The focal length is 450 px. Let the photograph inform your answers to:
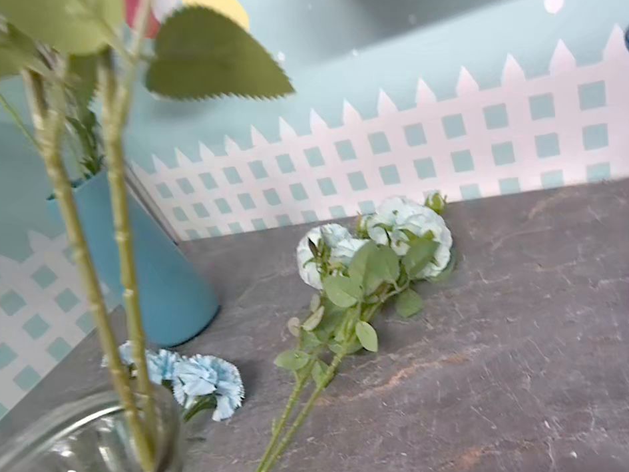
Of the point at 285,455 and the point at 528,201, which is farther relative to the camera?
the point at 528,201

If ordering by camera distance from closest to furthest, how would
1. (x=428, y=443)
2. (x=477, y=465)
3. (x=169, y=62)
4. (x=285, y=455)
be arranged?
(x=169, y=62) → (x=477, y=465) → (x=428, y=443) → (x=285, y=455)

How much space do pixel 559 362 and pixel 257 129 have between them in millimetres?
594

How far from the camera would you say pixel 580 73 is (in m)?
0.509

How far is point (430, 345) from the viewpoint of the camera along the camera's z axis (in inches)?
17.03

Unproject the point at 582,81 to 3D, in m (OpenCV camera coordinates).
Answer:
(0.328, -0.179, 0.512)

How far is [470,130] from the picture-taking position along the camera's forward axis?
61.3 cm

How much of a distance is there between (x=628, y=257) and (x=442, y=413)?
9.62 inches

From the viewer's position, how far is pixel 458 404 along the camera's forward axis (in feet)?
1.183

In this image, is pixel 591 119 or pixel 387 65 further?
pixel 387 65

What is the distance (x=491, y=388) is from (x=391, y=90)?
425 millimetres

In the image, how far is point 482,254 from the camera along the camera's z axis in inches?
20.09

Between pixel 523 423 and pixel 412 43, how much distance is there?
465 mm

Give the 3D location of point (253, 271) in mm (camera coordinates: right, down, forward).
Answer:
(-87, 54, 739)

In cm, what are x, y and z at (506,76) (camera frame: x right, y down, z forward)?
(24.7, -19.0, 55.4)

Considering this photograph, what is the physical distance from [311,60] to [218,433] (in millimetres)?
476

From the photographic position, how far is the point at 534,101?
0.550 m

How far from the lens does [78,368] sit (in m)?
0.739

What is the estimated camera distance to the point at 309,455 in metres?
0.397

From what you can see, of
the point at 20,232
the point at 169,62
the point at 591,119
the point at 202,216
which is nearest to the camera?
the point at 169,62

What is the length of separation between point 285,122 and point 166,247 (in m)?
0.263

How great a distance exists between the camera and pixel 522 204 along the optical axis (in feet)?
1.810

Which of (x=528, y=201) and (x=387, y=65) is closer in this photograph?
(x=528, y=201)
